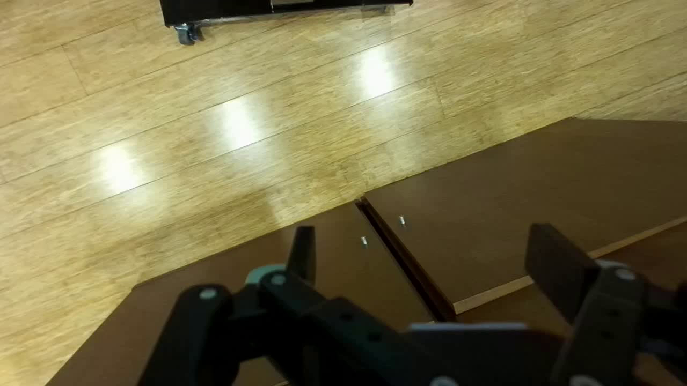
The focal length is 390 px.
Input: How far away from the viewer does the small wheel seen at (187, 35) sit?
Output: 0.436 m
Input: How far away from the viewer does the yellow wood floor seen at (214, 80) sit?
Output: 0.483 m
Input: How far away from the viewer does the spot at (182, 143) sit?
Output: 0.495 m
Input: How far away from the viewer does the spot at (291, 27) sit?
Output: 0.480 m
Input: How far away from the viewer does the spot at (108, 249) sit?
Output: 0.512 m
Input: How far away from the viewer does the spot at (457, 43) sit?
Output: 0.514 m
Input: I want to know how far the spot at (77, 236) is from the camera.
Output: 0.504 m
